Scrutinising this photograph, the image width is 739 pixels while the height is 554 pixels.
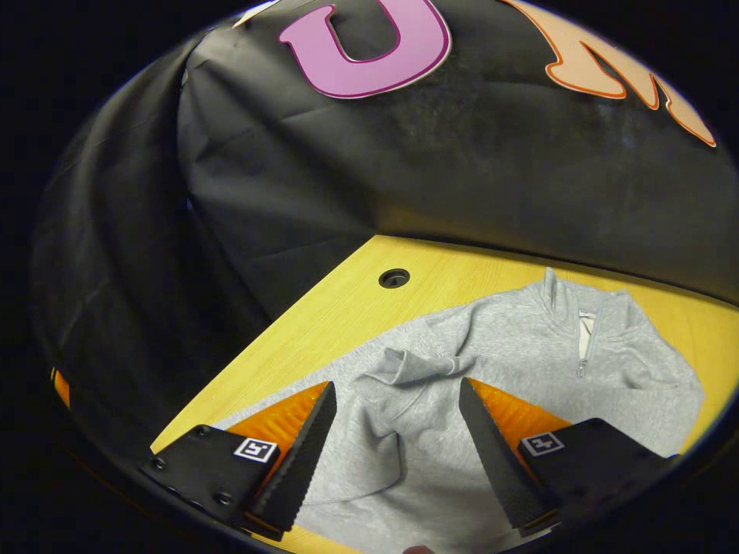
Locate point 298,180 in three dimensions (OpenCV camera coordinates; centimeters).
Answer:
(-13.9, -20.6, 42.2)

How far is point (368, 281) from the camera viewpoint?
0.454 m

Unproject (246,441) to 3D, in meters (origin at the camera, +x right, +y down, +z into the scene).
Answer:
(-0.050, 0.070, 0.065)

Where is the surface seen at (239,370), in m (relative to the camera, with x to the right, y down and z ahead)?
(-0.220, 0.170, 0.339)

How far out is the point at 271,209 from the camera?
491 millimetres

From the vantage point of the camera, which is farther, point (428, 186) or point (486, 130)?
point (428, 186)

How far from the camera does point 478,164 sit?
28.2 centimetres

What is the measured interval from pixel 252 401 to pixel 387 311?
0.262 metres

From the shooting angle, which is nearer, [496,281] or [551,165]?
[551,165]

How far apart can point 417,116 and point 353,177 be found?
0.528 feet

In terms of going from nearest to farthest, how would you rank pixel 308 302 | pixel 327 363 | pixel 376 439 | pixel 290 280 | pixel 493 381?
pixel 376 439, pixel 493 381, pixel 327 363, pixel 308 302, pixel 290 280

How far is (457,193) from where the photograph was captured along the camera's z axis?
333 millimetres

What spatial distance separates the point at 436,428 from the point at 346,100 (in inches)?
19.42

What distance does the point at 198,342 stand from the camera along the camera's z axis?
0.596 metres

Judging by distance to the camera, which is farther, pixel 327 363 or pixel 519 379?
pixel 327 363

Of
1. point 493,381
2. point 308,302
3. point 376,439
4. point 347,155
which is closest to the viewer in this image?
point 376,439

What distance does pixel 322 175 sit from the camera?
0.402m

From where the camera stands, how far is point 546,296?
0.882 feet

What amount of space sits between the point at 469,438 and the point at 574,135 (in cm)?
41.5

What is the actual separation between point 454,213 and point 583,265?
253 millimetres

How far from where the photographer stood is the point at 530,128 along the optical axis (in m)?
0.206

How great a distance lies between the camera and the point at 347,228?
19.25 inches

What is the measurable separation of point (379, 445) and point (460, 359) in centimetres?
13.3
